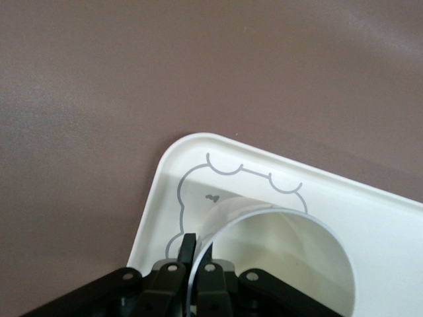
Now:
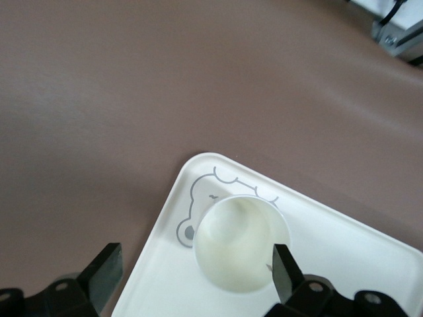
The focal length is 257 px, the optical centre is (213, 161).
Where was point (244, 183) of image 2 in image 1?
[252, 172]
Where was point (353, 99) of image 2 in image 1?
[384, 34]
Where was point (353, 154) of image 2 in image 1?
[392, 110]
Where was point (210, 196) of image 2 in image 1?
[207, 197]
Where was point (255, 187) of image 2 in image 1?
[269, 175]
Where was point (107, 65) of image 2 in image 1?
[18, 18]
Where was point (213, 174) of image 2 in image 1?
[207, 164]
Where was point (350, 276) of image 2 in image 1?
[408, 273]
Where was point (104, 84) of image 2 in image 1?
[20, 50]
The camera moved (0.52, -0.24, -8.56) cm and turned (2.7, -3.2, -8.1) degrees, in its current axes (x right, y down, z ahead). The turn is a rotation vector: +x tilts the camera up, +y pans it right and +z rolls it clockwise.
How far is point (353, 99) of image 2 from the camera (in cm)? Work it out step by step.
Match in image 1: (384, 34)
Lens distortion: small
Without the rotation = (384, 34) rotated by (-2.7, 3.2, 8.1) degrees = (418, 70)
Parallax in x = 418 - 353 = 65 px
Pixels from centre = 418 - 213 = 205 px
Depth = (focal length * move right - pixels from centre * move ahead) / parallax = (257 * 0.52 - 205 * (-8.56)) / 65 = (133.64 - (-1754.8)) / 65 = 1888.44 / 65 = 29.1 cm
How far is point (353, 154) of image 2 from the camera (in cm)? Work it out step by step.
Match in image 1: (392, 110)
Lens distortion: small
Without the rotation = (392, 110) rotated by (-2.7, 3.2, 8.1) degrees = (418, 148)
Parallax in x = 418 - 353 = 65 px
Pixels from centre = 418 - 213 = 205 px
Depth = (focal length * move right - pixels from centre * move ahead) / parallax = (257 * 0.52 - 205 * (-8.56)) / 65 = (133.64 - (-1754.8)) / 65 = 1888.44 / 65 = 29.1 cm
